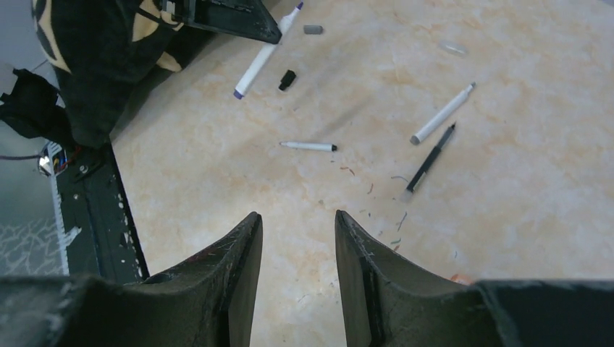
The 3D distance between the point at [526, 178] and the point at [548, 48] comes to 18.2 cm.
Between the point at [342, 113] and the point at [166, 66], the object deeper in the scene is the point at [166, 66].
In this image, the depth of the point at [536, 197] is roughly 33.5 cm.
From where the picture was taken, the point at [178, 165] is about 50.5 cm away.
